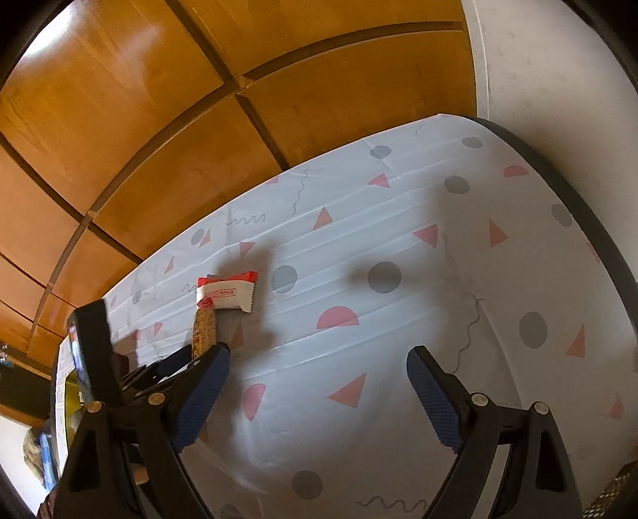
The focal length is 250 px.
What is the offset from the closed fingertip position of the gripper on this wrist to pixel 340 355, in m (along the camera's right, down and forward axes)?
(0.018, 0.027, 0.067)

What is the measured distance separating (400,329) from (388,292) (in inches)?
1.38

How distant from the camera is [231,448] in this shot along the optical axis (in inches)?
7.26

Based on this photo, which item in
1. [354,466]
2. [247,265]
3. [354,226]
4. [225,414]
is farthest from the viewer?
[247,265]

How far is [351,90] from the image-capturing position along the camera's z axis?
0.279 m

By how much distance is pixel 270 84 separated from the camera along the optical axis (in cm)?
25.2

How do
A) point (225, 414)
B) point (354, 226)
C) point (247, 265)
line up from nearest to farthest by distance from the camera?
1. point (225, 414)
2. point (354, 226)
3. point (247, 265)

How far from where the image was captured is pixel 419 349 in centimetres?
9.9

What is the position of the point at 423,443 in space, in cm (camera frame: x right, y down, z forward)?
(7.8, 12.1, 13.8)

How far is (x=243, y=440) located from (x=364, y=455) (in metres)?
0.112

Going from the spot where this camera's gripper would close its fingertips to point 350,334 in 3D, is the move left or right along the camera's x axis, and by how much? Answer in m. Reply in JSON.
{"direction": "right", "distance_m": 0.027}

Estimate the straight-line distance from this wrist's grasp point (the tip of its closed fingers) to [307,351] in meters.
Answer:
0.084

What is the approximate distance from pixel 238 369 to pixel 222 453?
0.093m

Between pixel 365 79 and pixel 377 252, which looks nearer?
pixel 377 252

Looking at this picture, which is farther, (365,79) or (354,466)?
(365,79)

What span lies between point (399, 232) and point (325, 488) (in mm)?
241

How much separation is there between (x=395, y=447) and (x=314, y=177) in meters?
0.322

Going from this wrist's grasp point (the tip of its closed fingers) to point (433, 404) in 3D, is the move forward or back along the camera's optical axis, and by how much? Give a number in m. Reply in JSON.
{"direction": "back", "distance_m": 0.052}

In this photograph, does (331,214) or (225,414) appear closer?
(225,414)

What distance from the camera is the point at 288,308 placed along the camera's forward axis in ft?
0.776

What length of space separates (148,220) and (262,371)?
1.200 feet

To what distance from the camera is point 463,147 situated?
249 millimetres

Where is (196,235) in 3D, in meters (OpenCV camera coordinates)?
(-0.198, -0.070, 0.363)

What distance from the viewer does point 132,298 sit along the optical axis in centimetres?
36.6

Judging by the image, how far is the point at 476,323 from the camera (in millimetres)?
164

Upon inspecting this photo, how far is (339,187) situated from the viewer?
29.1 cm

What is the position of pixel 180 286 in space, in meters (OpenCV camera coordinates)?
(-0.199, 0.012, 0.319)
